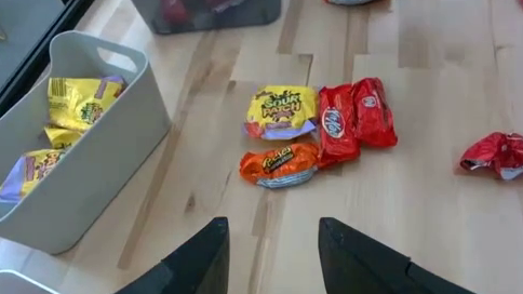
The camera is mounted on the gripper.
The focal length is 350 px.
Question: Tell me how much farther the gripper must advance to line up with the yellow packet @ <281, 112>. Round it. Tell me briefly.
Answer: Roughly 24 cm ahead of the tips.

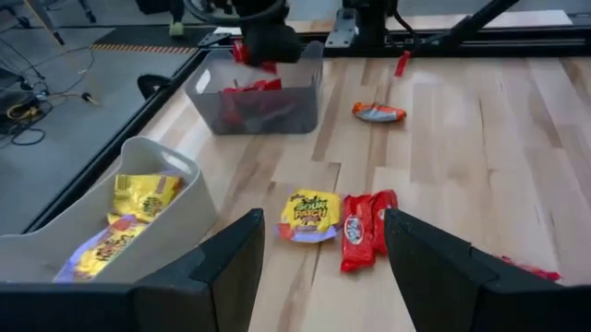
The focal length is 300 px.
Question: Tell me how much farther the gripper must advance to line up with the white bin @ <35, 252>. Round it. Tell me briefly.
Answer: Roughly 18 cm ahead of the tips.

